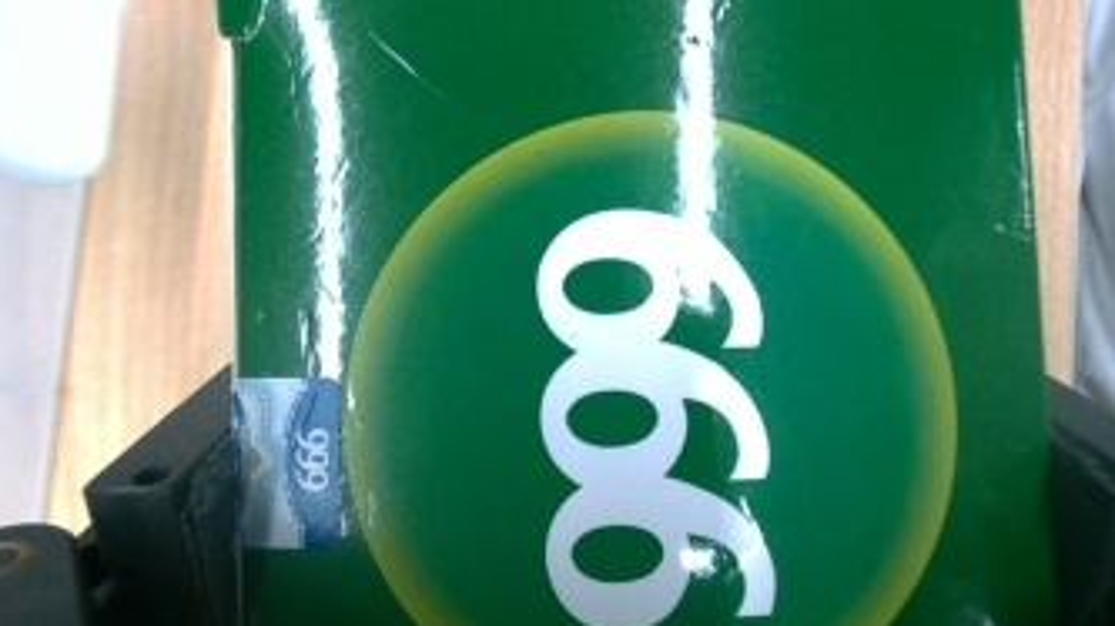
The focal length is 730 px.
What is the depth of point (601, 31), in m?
0.073
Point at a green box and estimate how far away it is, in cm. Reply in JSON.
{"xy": [641, 403], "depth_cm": 7.2}
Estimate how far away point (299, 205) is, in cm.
7.3
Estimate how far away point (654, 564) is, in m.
0.071
